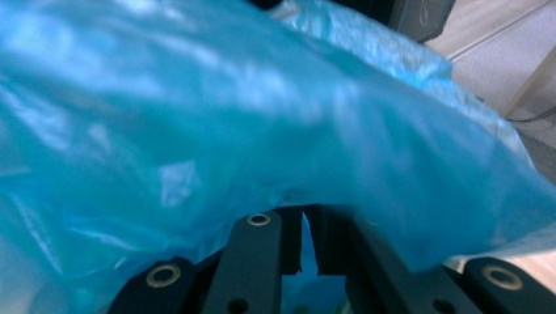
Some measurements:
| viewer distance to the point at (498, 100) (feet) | 5 |
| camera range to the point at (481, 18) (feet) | 7 |
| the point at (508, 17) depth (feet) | 7 |
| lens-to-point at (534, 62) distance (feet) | 6 |
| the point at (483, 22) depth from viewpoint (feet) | 7 |
